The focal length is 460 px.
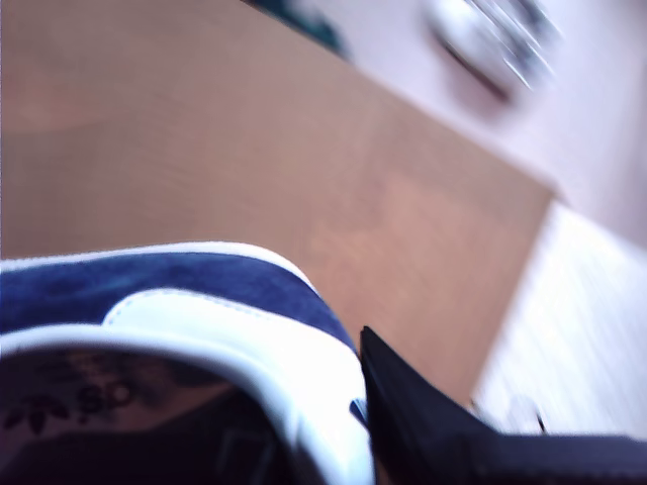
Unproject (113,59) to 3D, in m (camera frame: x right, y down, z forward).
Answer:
(-0.097, -0.083, 0.208)

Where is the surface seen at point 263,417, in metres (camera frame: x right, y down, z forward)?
(-0.012, 0.032, 0.083)

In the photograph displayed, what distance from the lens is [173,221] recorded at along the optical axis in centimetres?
21.9

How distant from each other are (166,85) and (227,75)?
28 millimetres

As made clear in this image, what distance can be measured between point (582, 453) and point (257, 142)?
7.65 inches

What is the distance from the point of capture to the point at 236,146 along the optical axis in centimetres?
22.1

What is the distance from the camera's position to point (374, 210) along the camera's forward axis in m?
0.23

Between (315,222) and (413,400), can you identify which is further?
(315,222)

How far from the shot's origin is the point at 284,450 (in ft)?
0.28

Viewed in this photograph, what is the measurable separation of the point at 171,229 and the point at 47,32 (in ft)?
0.33

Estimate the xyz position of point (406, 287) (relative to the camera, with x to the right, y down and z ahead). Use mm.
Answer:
(40, 23, 239)

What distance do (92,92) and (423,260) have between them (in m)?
0.18

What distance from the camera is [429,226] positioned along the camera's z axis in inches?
9.40

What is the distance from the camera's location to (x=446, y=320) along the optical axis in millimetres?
243

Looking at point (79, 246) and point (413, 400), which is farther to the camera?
point (79, 246)

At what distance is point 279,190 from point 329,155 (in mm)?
30

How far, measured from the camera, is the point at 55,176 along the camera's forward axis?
210 mm

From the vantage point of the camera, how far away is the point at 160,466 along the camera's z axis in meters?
0.05

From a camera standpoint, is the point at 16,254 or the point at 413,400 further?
the point at 16,254

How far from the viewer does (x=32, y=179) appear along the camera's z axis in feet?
0.68

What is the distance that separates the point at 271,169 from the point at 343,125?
0.04 m
